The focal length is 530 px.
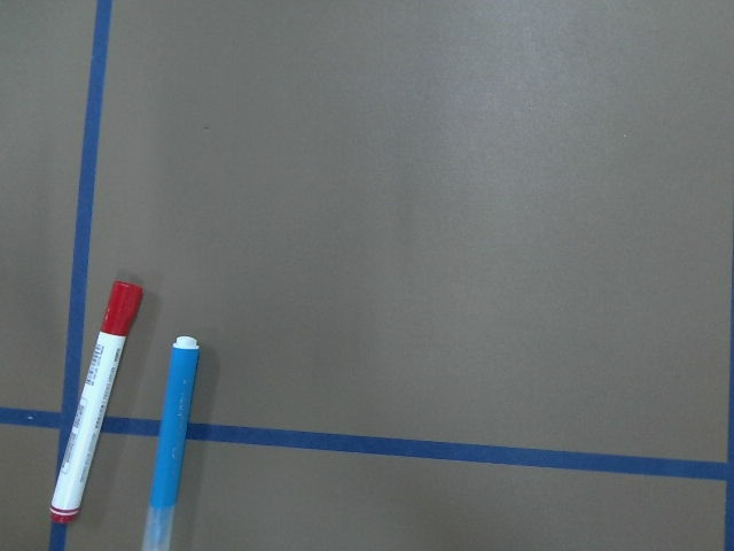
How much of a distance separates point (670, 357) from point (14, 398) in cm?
39.7

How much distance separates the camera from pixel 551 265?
0.31 m

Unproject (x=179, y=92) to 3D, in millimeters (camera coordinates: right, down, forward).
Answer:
(-119, -115, 335)

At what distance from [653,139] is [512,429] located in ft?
0.63

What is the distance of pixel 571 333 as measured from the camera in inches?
12.23

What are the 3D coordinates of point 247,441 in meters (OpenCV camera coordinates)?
(-0.072, 0.101, 0.318)

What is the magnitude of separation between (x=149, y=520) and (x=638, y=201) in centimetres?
34.3

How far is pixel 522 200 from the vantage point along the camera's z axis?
0.32 meters

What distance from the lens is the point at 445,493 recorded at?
0.31m

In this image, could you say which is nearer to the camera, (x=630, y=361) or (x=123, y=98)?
(x=630, y=361)

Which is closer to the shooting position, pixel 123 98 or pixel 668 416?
pixel 668 416

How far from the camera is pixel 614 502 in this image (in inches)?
11.91

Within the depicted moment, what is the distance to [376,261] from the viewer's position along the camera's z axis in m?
0.32

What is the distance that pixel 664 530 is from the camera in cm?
30.0

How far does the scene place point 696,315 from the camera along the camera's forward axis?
307mm

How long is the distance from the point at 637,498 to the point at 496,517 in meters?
0.08

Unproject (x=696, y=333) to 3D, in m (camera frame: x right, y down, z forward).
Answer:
(0.191, 0.035, 0.306)

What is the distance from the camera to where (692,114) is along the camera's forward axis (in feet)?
1.03

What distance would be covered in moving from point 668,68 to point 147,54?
323mm

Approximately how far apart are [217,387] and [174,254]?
0.09 meters
